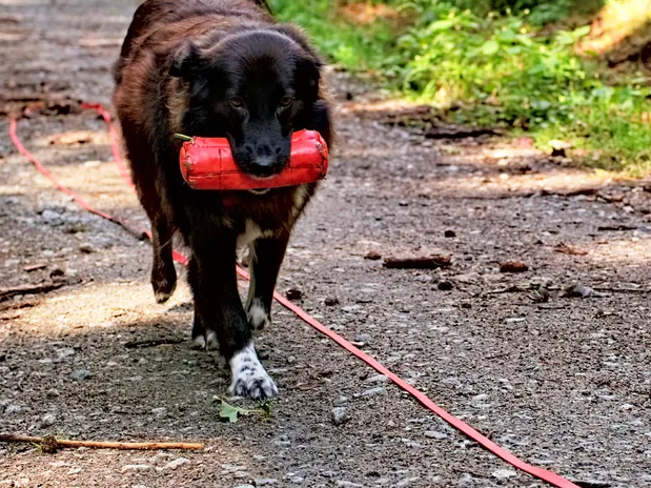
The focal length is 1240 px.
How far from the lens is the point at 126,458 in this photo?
401cm

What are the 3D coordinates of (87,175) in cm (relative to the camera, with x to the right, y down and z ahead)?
(-155, -45, 821)

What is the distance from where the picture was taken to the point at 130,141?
5.34 m

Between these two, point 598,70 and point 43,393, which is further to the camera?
point 598,70

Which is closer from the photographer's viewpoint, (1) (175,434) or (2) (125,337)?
(1) (175,434)

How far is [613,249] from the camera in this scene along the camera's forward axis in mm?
6223

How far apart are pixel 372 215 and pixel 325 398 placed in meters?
2.87

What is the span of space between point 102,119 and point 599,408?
6.46 metres

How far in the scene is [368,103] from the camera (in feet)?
34.6

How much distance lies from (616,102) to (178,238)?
199 inches

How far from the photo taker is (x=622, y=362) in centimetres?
468

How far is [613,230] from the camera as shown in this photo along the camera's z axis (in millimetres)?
6582

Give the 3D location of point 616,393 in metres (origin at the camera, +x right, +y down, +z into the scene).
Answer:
(1.03, 0.53, 4.36)

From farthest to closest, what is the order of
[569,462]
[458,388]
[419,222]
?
[419,222], [458,388], [569,462]

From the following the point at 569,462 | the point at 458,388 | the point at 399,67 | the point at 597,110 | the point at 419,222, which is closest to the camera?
the point at 569,462

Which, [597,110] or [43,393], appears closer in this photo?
[43,393]

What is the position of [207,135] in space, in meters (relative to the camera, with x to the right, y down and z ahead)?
(-0.42, -0.39, 4.49)

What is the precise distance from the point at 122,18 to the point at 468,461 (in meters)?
12.2

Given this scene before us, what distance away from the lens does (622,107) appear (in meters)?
8.88

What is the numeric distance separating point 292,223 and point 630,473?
5.77 feet

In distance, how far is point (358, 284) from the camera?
19.2ft

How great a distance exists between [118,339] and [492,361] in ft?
5.12

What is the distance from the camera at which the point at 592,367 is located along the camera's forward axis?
15.2ft
